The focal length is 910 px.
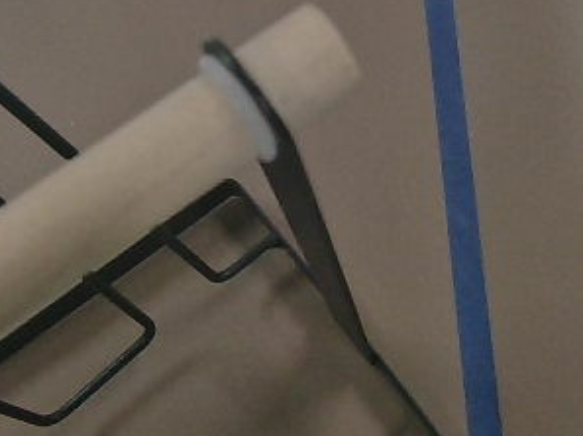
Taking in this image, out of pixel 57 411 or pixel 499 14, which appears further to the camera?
pixel 499 14

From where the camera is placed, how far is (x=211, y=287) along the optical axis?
30.0cm

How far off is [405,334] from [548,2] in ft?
0.420

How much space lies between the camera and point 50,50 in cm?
33.8

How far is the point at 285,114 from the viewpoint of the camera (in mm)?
117

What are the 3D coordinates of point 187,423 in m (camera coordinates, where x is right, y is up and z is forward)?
(-0.032, -0.064, 0.286)

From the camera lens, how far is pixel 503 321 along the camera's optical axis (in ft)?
0.935

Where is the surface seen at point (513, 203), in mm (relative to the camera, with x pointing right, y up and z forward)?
(72, 5, 297)

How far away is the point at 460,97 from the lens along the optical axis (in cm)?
31.2

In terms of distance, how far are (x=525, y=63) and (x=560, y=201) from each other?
0.167 feet

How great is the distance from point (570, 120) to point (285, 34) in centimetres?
20.8

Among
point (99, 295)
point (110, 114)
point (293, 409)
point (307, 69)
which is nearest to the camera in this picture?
point (307, 69)

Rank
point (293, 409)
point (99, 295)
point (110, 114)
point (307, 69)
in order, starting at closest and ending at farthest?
point (307, 69)
point (293, 409)
point (99, 295)
point (110, 114)

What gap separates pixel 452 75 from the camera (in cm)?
31.5

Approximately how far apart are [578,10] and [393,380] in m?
0.144

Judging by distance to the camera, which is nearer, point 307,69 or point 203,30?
point 307,69

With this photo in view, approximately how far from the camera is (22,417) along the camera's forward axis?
0.886 feet

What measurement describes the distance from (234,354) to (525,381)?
3.54 inches

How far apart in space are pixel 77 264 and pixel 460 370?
0.612 feet

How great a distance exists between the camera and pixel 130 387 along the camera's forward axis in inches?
11.50

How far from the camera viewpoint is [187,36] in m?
0.333

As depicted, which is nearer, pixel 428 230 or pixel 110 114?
pixel 428 230

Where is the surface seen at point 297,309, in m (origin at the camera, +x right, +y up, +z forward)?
(0.002, -0.029, 0.294)
